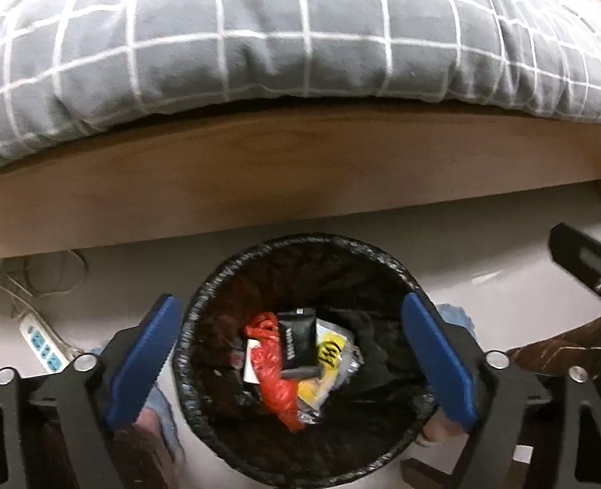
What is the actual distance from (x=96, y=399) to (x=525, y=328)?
2.581 feet

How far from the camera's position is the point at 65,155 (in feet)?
0.608

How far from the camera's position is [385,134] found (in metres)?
0.242

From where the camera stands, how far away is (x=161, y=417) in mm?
443

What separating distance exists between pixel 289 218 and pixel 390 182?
11.6cm

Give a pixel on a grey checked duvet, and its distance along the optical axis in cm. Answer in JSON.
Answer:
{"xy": [271, 25], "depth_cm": 13.6}

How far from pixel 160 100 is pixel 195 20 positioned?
4.8 cm

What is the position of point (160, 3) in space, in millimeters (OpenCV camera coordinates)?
(-73, -125, 120)

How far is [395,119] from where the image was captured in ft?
0.742

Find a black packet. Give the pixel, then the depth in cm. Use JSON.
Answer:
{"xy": [297, 342], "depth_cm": 44.7}

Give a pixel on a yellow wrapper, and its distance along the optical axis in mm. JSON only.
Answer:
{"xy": [331, 352], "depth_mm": 450}

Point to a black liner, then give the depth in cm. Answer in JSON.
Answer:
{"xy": [304, 245], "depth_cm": 35.5}

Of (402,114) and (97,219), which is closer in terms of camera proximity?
(402,114)

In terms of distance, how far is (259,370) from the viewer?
429 millimetres

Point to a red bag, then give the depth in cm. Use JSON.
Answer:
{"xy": [273, 370], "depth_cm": 42.9}

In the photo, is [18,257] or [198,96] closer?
[198,96]

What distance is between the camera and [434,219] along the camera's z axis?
658mm

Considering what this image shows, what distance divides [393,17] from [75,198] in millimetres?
289

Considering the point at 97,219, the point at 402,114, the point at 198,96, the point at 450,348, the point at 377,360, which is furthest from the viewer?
the point at 377,360

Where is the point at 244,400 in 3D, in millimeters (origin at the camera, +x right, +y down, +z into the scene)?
(-69, 201, 373)

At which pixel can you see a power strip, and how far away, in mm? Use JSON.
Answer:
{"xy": [42, 345], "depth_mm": 467}

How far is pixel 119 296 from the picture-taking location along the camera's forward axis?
0.550m

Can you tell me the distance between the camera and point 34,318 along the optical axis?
484 millimetres
